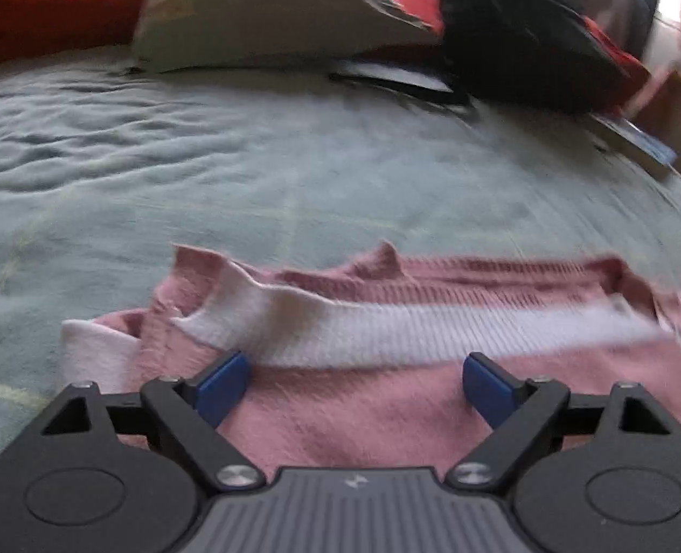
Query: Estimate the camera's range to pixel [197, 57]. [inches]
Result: 17.7 in
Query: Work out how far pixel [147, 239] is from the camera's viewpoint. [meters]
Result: 0.213 m
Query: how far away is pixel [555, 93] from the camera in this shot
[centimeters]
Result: 56.0 cm
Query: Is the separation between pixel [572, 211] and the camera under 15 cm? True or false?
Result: False
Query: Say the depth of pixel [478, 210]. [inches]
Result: 11.8 in
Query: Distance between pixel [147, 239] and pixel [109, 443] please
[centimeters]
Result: 17.1 cm
